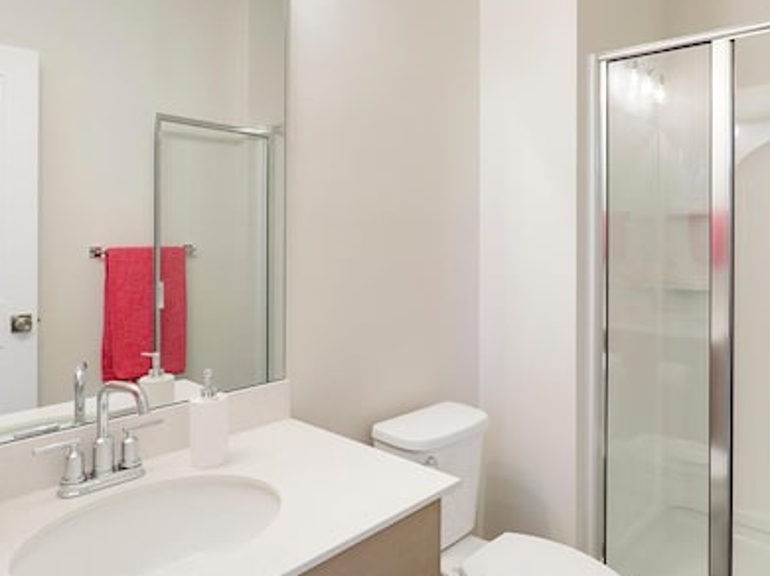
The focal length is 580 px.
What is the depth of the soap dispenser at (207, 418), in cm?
116.2
